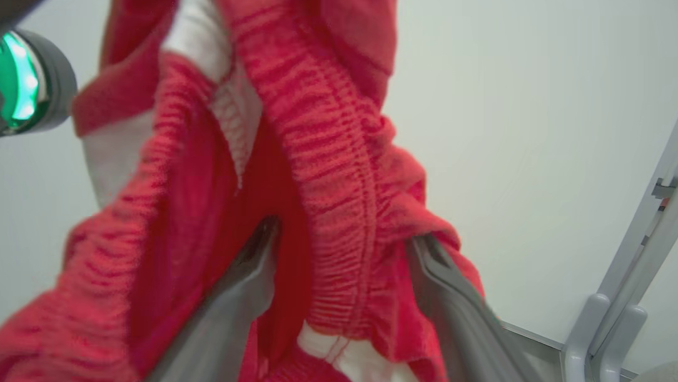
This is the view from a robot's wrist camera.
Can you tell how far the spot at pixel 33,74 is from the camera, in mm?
109 millimeters

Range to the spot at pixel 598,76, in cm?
56.0 centimeters

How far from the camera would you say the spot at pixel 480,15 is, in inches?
24.6 inches

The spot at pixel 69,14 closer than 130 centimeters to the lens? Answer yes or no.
yes

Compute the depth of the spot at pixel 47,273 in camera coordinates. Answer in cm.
57.1 centimeters

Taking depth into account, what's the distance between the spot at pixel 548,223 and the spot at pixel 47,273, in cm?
103.4 centimeters

